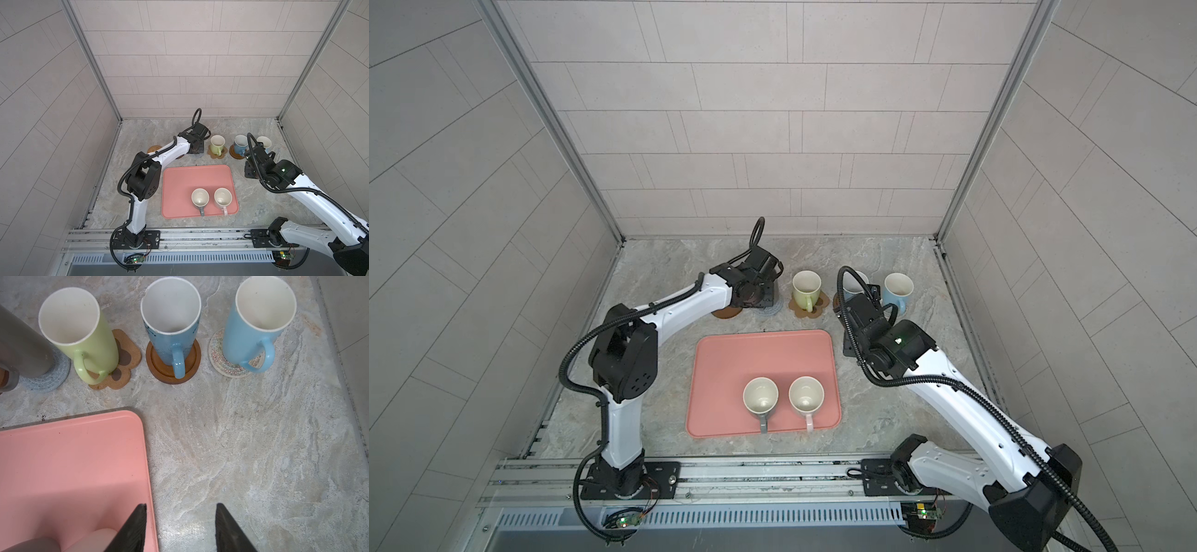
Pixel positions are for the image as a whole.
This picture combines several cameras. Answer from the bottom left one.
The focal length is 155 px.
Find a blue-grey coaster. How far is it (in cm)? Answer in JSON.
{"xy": [45, 381], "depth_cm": 30.5}
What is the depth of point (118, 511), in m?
0.273
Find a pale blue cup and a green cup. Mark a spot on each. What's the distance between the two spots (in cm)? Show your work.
Pale blue cup: pixel (239, 340), depth ≈ 23.7 cm
Green cup: pixel (105, 348), depth ≈ 24.0 cm
Offset across the image ≈ 20.7 cm
Depth offset = 24.0 - 23.7 = 0.3 cm
Distance = sqrt(offset across the image^2 + depth offset^2) = sqrt(20.7^2 + 0.3^2) = 20.7 cm
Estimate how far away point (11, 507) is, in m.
0.275
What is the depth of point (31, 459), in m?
0.287
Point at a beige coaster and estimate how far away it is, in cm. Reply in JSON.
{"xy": [217, 357], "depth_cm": 31.1}
